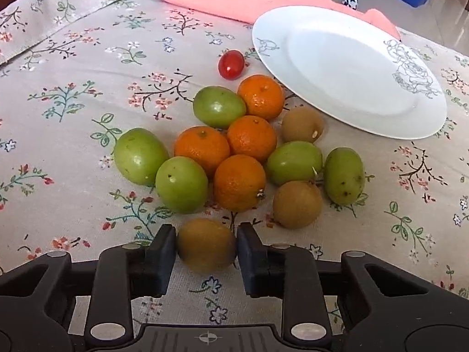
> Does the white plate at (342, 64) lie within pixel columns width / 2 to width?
Yes
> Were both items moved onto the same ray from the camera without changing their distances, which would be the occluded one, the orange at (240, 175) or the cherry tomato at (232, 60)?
The cherry tomato
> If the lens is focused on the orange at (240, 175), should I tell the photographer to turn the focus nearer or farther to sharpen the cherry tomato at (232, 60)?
Farther
